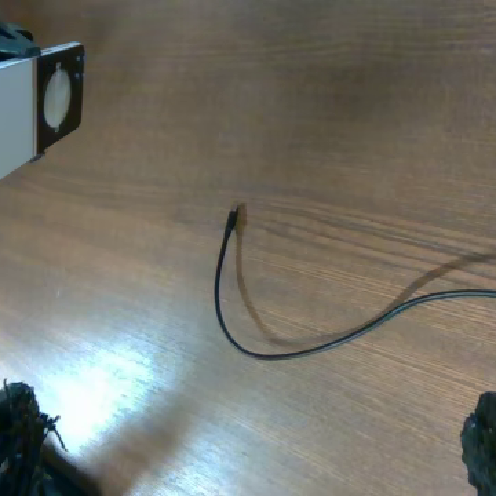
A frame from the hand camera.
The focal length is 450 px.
Current distance from fingertips to the phone at (10, 101) in centimeters? -> The Euclidean distance from the gripper fingertips to the phone at (10, 101) is 27.4 cm.
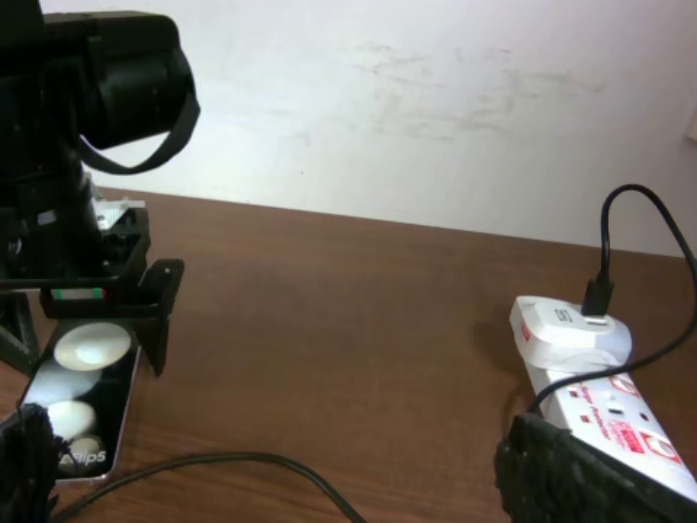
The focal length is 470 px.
Current distance from fingertips to the phone at (82, 379) in centimeters? -> The Euclidean distance from the gripper fingertips to the phone at (82, 379) is 28.6 cm.
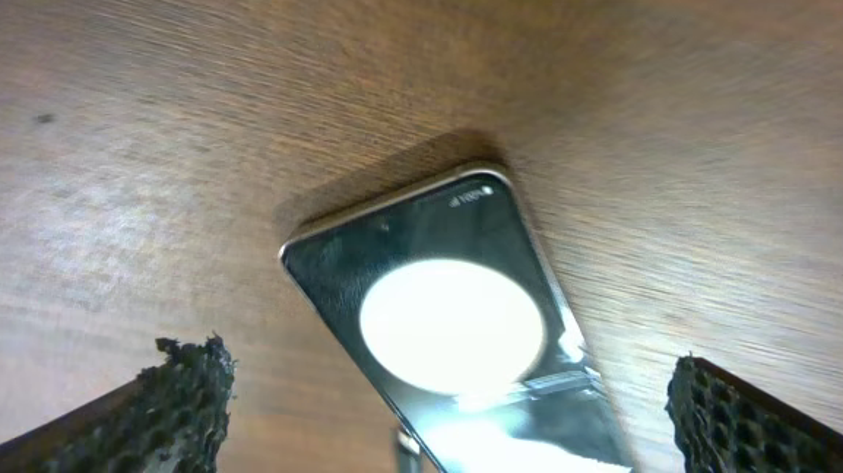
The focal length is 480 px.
Current distance from fingertips to the phone at (418, 269) in centimeters? -> The Euclidean distance from the gripper fingertips to the phone at (418, 269) is 4.0 cm.
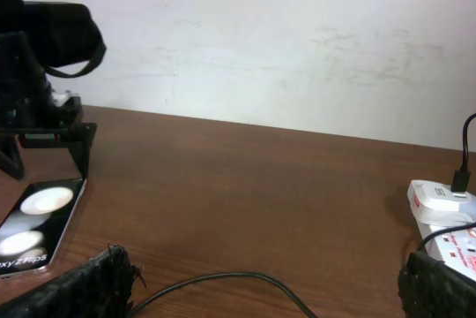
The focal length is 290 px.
Current distance from fingertips to the phone at (26, 238) in centimeters? -> The Euclidean distance from the gripper fingertips to the phone at (26, 238) is 36.0 cm.
